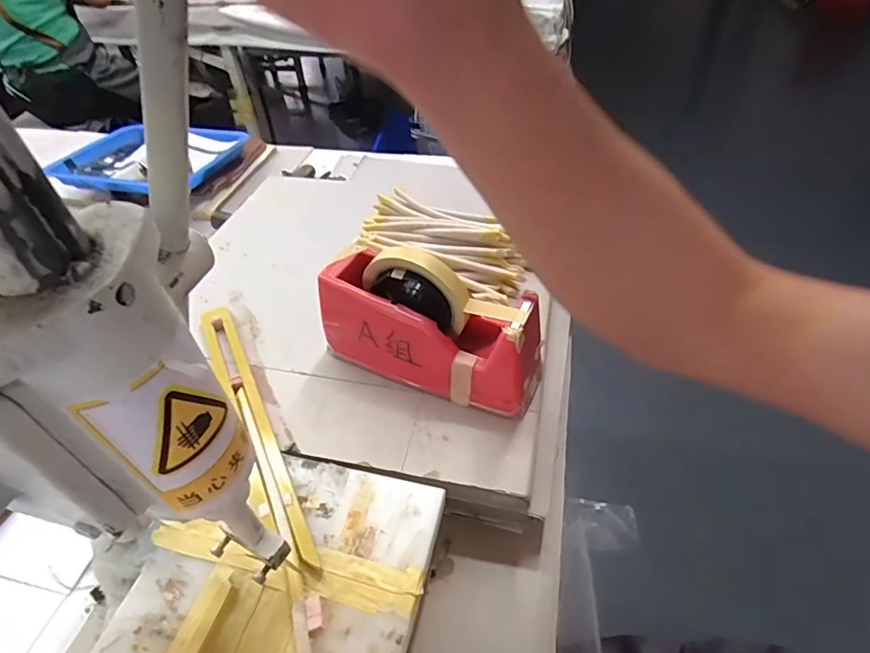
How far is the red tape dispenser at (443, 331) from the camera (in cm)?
44.6
